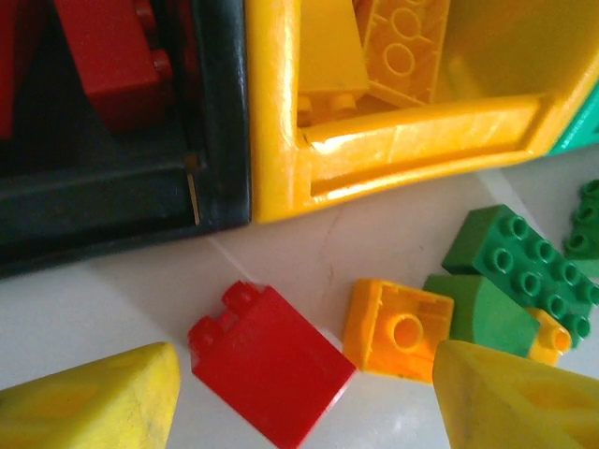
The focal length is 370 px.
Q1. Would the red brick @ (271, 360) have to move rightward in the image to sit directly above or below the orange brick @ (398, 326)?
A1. yes

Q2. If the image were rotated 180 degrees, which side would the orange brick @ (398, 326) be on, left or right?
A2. left

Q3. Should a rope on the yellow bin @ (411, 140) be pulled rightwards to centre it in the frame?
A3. no

